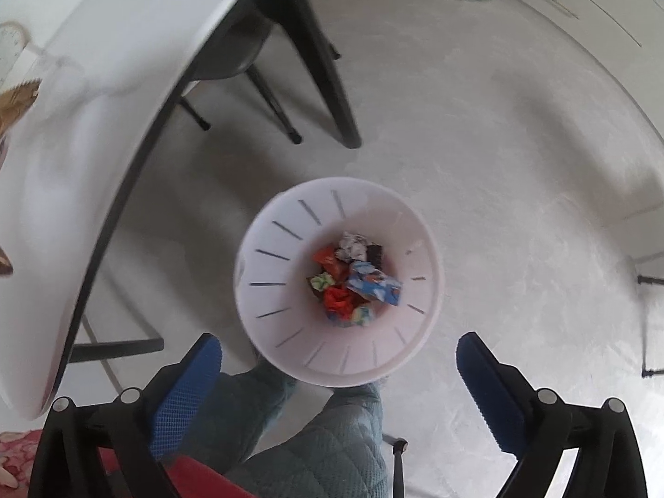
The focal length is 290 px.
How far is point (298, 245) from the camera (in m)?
0.452
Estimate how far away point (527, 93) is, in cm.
79.3
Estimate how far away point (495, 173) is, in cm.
79.8
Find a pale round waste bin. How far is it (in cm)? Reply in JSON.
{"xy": [264, 312], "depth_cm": 37.1}
